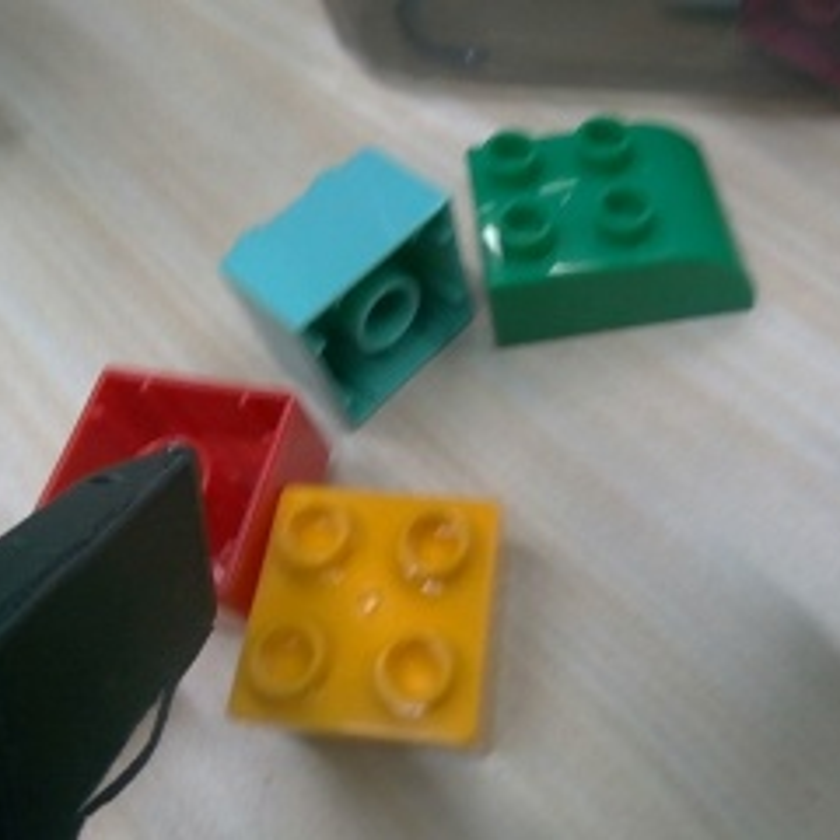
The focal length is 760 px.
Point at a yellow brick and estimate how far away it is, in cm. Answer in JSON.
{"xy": [372, 621], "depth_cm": 9.8}
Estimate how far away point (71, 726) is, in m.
0.06
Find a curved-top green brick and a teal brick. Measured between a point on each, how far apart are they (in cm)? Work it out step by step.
Curved-top green brick: at (603, 236), depth ≈ 12.3 cm
Teal brick: at (351, 285), depth ≈ 11.0 cm
Difference in the image plane ≈ 3.9 cm
Depth difference = 12.3 - 11.0 = 1.3 cm
Total distance = sqrt(difference in the image plane^2 + depth difference^2) = sqrt(3.9^2 + 1.3^2) = 4.1 cm
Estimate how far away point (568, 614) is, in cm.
11.6
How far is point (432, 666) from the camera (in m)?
0.10
